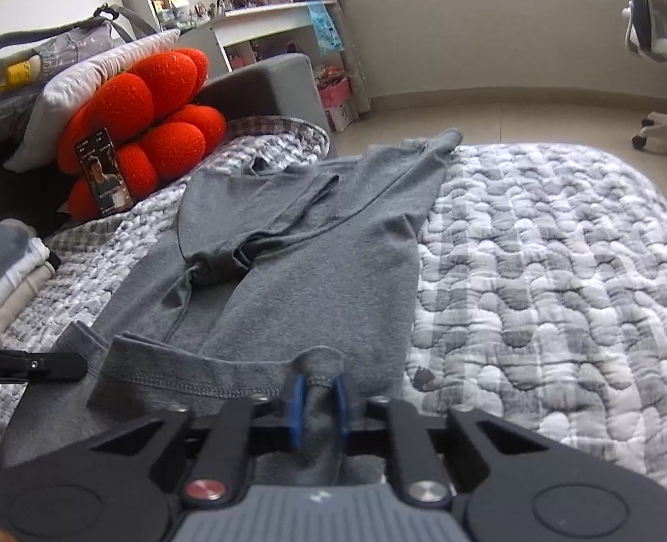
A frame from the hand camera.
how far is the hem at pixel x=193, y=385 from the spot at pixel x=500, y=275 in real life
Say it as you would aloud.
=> Seventeen centimetres.
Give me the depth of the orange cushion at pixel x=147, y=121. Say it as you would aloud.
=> Fifty-nine centimetres.
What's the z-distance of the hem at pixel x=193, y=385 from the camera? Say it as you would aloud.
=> Fifteen centimetres.
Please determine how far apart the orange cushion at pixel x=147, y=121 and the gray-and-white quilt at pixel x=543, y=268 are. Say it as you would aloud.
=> Sixty-six centimetres.
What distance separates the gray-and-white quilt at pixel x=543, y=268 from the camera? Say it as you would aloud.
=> Twenty centimetres.
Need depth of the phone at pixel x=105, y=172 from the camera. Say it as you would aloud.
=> Fifty-three centimetres.
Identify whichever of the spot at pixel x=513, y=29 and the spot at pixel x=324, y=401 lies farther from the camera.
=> The spot at pixel x=513, y=29.
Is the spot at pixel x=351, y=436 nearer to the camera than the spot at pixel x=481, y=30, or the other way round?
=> The spot at pixel x=351, y=436.
